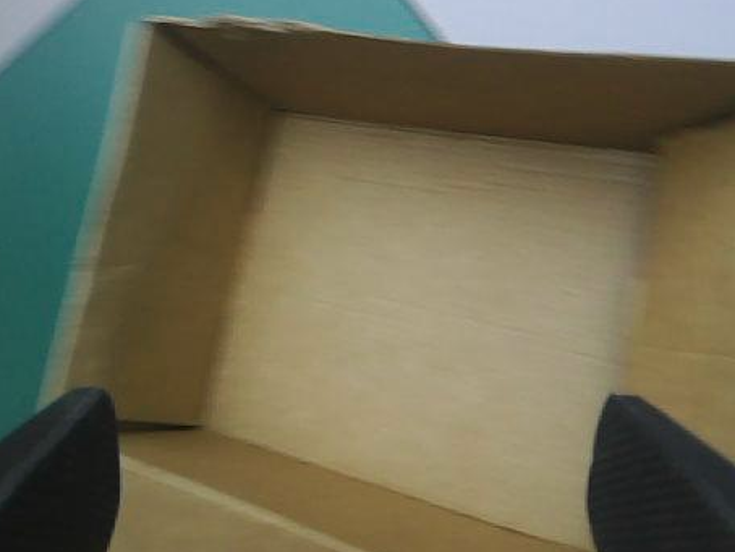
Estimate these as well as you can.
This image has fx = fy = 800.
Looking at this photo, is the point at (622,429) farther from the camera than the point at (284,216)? No.
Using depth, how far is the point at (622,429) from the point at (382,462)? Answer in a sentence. I get 0.282 m.
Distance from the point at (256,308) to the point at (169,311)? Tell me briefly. ~0.059 m
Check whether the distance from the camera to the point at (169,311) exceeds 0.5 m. No.
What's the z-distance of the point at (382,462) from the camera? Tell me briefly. Roughly 0.385 m.
